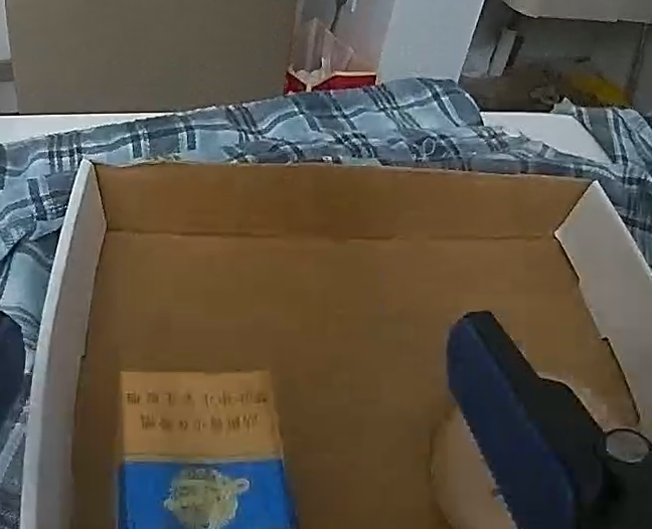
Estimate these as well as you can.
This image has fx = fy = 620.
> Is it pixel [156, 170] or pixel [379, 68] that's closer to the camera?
pixel [156, 170]
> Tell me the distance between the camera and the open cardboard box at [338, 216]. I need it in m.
0.276
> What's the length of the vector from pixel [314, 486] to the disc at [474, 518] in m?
0.057
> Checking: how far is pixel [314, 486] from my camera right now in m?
0.208
